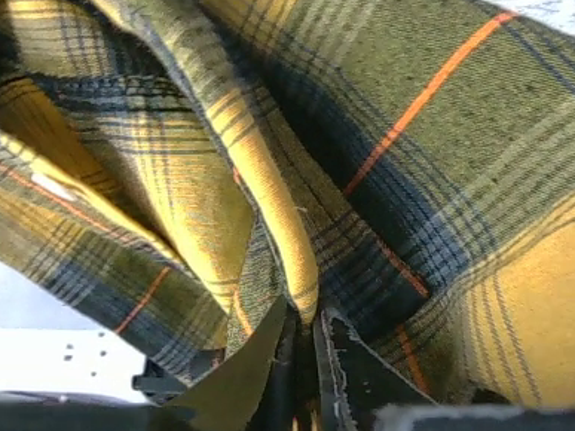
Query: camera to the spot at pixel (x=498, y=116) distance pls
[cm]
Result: It's roughly 14.4 centimeters from the lens.
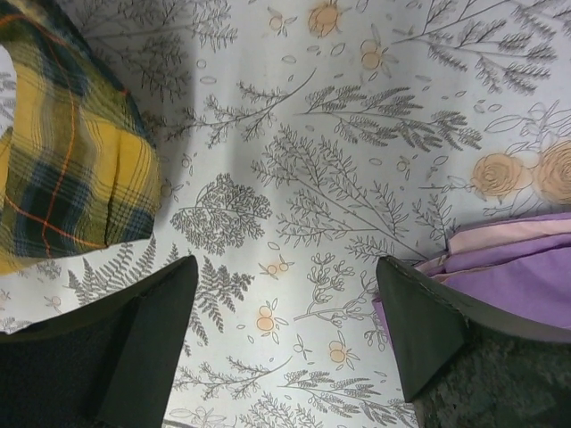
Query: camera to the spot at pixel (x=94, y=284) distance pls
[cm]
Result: It's roughly 28.0 centimeters from the lens.
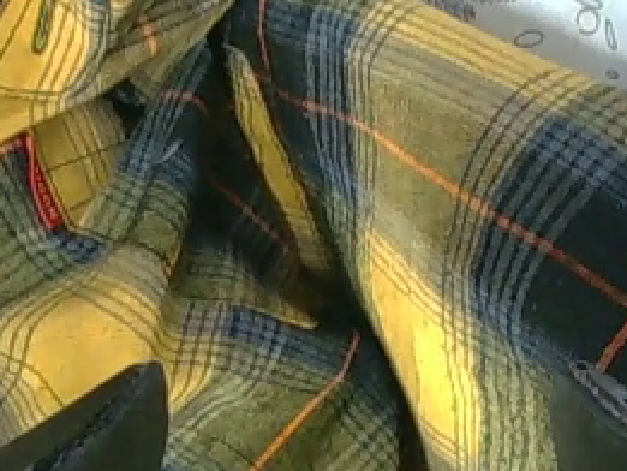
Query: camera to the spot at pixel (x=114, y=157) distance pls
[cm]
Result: It's roughly 25.7 centimeters from the lens.
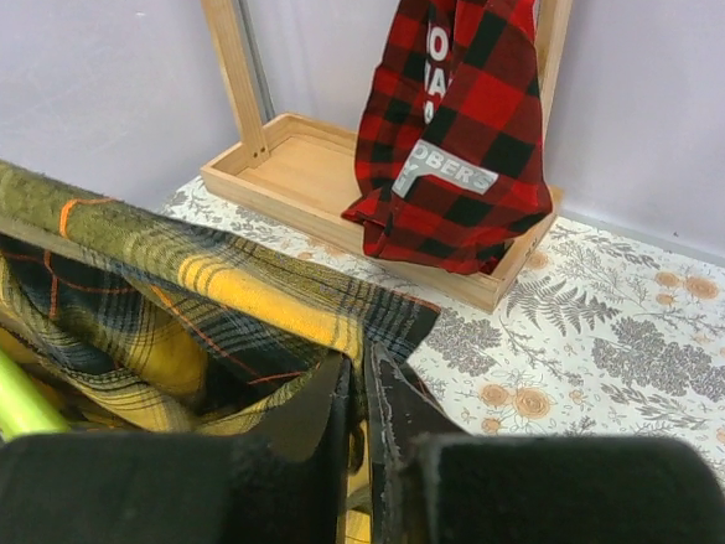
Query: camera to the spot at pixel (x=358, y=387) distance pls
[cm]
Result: It's roughly 13.1 centimeters from the lens.
